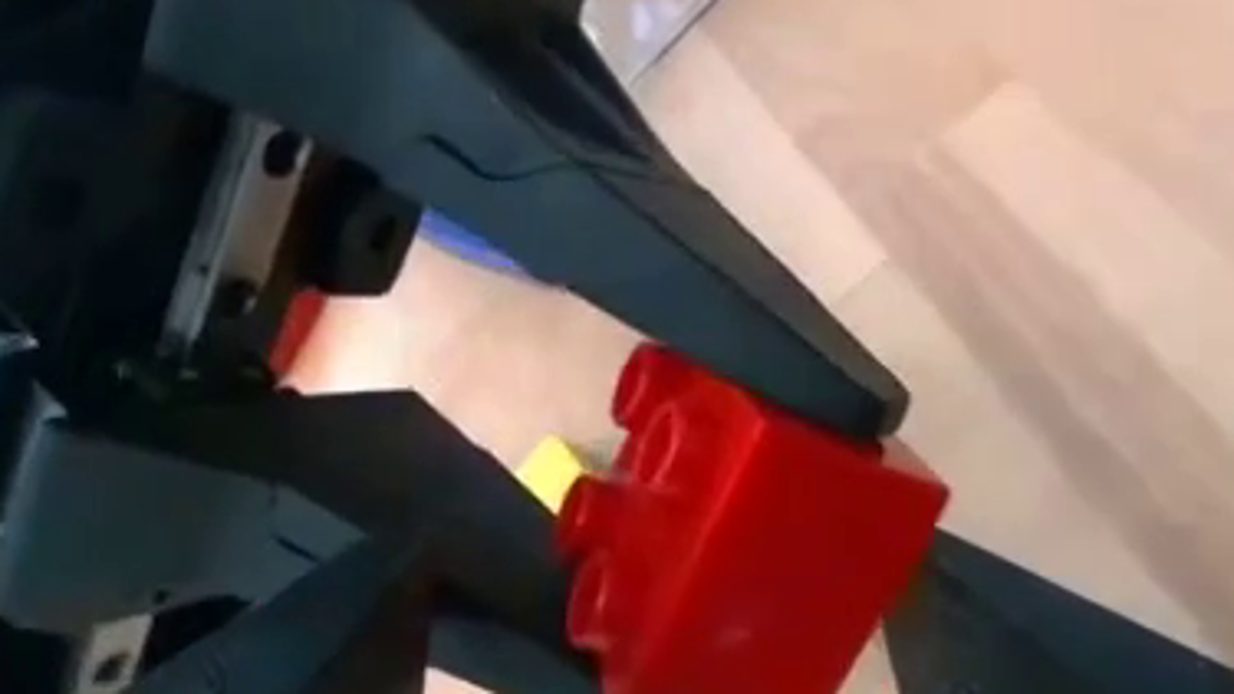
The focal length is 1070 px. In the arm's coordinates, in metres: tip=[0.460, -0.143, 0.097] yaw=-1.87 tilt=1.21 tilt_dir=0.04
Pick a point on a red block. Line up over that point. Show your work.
Red block: pixel (745, 544)
Spot straight below the gripper: (673, 574)
Error right in the picture ≈ 0.015 m
Error up in the picture ≈ -0.009 m (as if seen from straight overhead; perspective puts the point's pixel above the landing spot)
Picture right, in the arm's axes = (cos(yaw), sin(yaw)) = (cos(-1.87), sin(-1.87)) = (-0.295, -0.956)
Picture up, in the arm's axes = (-sin(yaw), cos(yaw)) = (0.956, -0.295)
Move = error right × picture right + error up × picture up = 0.015 × (-0.295, -0.956) + (-0.009) × (0.956, -0.295) = (-0.013, -0.012) m
Target = tip + move = (0.460, -0.143) + (-0.013, -0.012) = (0.447, -0.155) m
Length of the move = √((-0.013)² + (-0.012)²) = 0.018 m
Lined up to begin with (within 0.02 m)? 0.018 < 0.02, so yes
